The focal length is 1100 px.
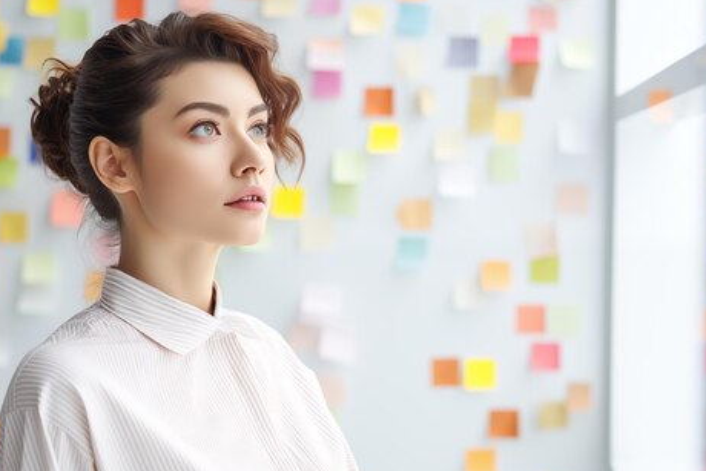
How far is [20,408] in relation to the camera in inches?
51.4

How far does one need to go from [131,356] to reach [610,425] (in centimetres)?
154

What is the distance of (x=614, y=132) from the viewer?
2632 millimetres

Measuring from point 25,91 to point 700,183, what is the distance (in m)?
1.55

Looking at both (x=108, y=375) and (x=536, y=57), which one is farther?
(x=536, y=57)

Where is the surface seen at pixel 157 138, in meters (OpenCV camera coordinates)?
(-0.26, -0.13, 1.46)

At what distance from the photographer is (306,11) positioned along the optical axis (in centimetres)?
263

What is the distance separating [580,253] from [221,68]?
4.54 ft

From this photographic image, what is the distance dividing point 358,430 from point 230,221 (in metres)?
1.31

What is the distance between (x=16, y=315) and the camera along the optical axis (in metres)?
2.63

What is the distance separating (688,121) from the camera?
88.3 inches

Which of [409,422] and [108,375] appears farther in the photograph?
[409,422]

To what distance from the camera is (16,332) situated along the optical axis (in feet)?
8.63

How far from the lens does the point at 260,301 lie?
264 cm

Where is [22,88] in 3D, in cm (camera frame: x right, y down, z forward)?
(-79, -35, 262)

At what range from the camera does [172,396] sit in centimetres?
143

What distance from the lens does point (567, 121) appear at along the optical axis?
2637 mm

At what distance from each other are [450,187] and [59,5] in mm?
1028

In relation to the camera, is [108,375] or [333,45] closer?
[108,375]

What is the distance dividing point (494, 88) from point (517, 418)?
0.79 metres

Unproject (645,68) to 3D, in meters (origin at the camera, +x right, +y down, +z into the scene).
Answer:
(0.67, -0.38, 2.53)
